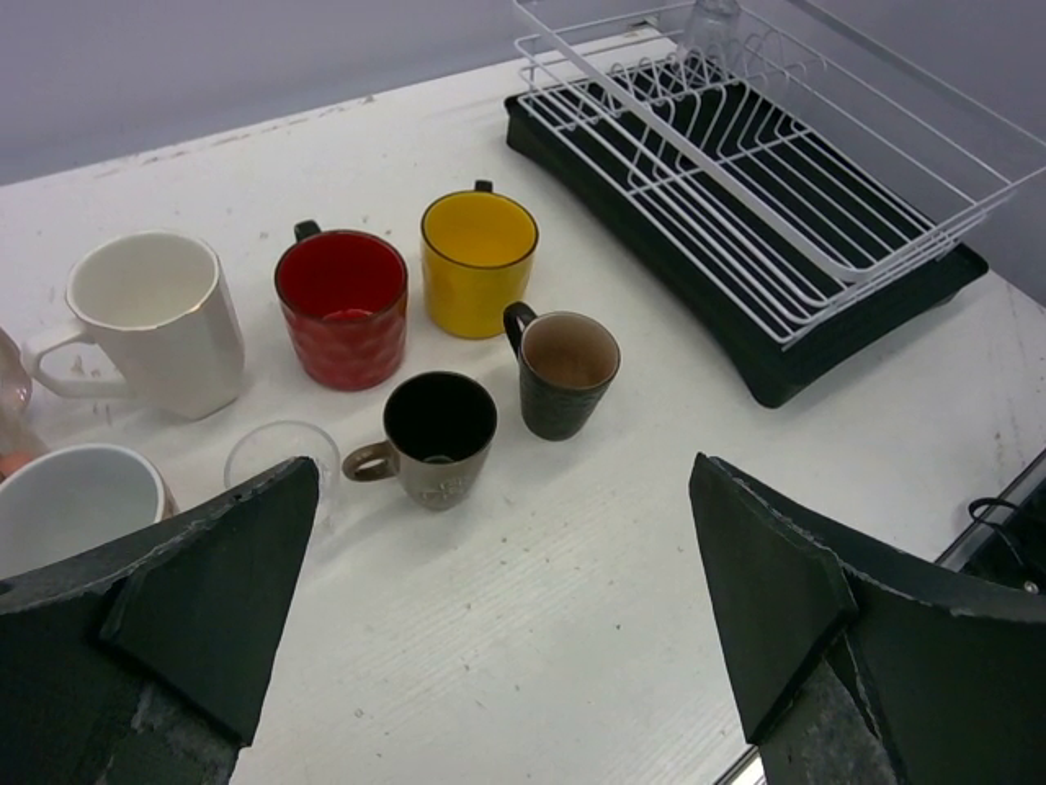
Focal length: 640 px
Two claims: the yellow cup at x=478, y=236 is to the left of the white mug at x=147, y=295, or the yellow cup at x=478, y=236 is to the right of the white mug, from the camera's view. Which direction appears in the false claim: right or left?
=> left
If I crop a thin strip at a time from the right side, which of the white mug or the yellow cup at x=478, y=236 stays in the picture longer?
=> the white mug
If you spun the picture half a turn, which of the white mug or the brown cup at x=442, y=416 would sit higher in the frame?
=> the brown cup
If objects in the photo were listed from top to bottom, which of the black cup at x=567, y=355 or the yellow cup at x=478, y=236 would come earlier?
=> the yellow cup
